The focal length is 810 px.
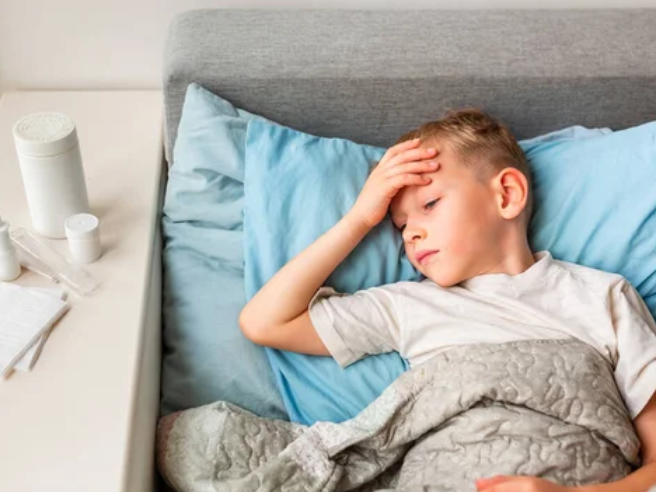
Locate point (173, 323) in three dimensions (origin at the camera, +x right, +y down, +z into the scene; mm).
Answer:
(-250, 124, 1293)

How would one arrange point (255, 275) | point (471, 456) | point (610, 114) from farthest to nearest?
point (610, 114)
point (255, 275)
point (471, 456)

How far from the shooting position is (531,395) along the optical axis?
1070 millimetres

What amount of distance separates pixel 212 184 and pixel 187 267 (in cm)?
15

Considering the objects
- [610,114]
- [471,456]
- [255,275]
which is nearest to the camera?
[471,456]

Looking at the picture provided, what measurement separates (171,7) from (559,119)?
762 millimetres

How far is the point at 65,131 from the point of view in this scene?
3.85 ft

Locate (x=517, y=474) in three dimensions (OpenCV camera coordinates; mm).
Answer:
(240, 289, 1026)

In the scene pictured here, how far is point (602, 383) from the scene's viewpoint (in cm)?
111

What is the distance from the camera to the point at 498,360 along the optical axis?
1.11 meters

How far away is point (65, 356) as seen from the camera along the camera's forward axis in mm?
1075

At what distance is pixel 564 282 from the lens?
4.03ft

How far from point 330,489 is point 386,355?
0.24 meters

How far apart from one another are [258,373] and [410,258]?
30cm

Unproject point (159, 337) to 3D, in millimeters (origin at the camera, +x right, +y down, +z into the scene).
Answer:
(-271, 146, 1285)

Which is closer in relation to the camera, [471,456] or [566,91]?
[471,456]

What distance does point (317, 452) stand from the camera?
1104mm

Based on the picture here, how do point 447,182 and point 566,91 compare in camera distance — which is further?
point 566,91

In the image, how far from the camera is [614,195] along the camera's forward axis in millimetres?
1329

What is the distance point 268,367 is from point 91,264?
1.03 ft

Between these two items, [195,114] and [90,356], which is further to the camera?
[195,114]

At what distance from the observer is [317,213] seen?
1298mm

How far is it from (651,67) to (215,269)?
860 millimetres
